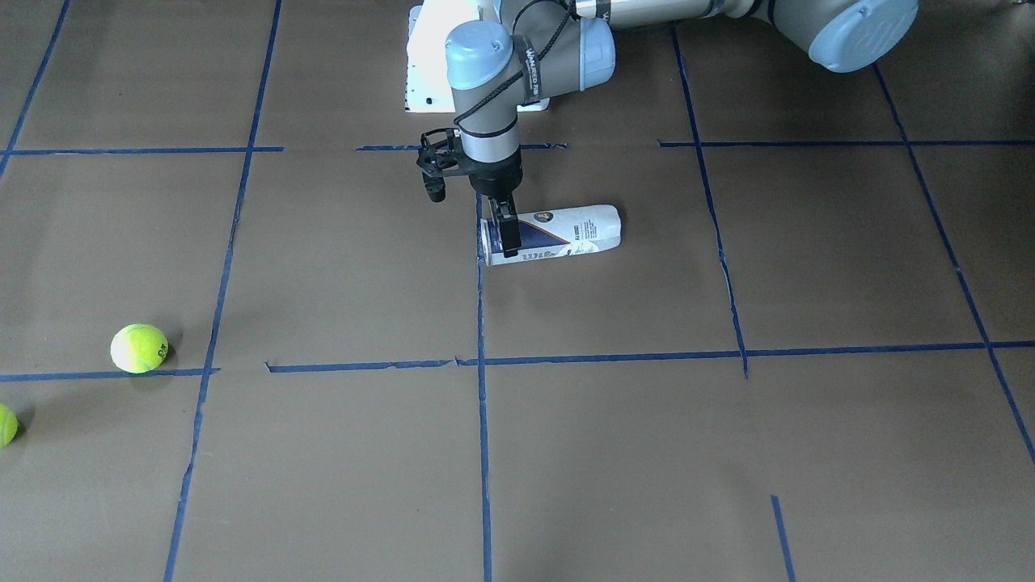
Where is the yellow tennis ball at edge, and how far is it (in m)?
(9, 422), 0.740 m
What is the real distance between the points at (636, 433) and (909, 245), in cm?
59.4
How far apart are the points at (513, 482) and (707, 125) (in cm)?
72.8
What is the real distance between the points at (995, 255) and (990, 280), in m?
0.061
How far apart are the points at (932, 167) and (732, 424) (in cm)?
64.9
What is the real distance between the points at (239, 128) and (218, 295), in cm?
32.1
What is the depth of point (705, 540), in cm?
74.9
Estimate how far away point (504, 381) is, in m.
0.820
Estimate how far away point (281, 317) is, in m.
0.846
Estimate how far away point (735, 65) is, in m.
1.113
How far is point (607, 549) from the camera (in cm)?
73.6
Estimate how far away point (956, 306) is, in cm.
91.2
